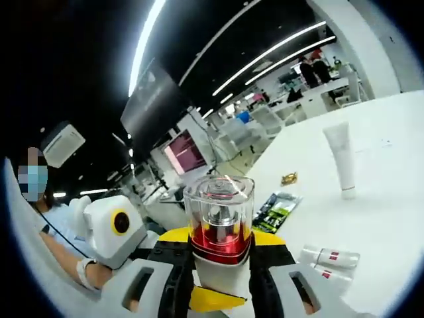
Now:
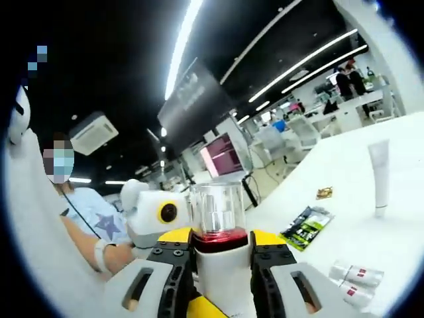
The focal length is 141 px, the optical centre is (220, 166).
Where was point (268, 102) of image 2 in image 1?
[232, 94]
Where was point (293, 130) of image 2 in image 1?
[256, 120]
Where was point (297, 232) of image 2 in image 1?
[264, 219]
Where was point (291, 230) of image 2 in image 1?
[258, 219]
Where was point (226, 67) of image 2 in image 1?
[188, 63]
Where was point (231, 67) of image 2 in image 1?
[193, 62]
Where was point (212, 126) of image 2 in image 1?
[173, 124]
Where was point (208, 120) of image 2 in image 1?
[167, 119]
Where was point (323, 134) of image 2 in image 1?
[287, 122]
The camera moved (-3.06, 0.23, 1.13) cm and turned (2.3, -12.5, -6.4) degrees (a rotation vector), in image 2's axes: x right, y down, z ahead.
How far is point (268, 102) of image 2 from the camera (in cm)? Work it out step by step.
In image 1: (232, 94)
Lens distortion: too large to triangulate
Estimated depth ≈ 488.2 cm
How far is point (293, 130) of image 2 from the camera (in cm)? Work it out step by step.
In image 1: (256, 120)
Lens distortion: too large to triangulate
Estimated depth ≈ 185.5 cm
